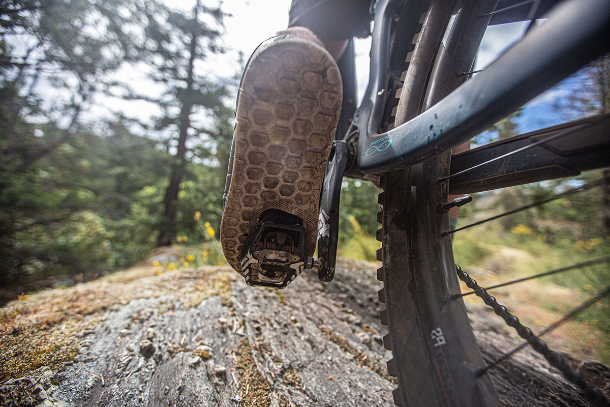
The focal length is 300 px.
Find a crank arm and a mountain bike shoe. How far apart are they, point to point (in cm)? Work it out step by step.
Crank arm: at (331, 210), depth ≈ 35.2 cm
Mountain bike shoe: at (278, 158), depth ≈ 32.7 cm
Difference across the image ≈ 8.3 cm
Depth difference = 35.2 - 32.7 = 2.5 cm
Distance = √(difference across the image² + depth difference²) = √(8.3² + 2.5²) = 8.7 cm
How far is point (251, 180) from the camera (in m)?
0.332
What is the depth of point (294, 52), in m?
0.284
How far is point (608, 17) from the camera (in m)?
0.167
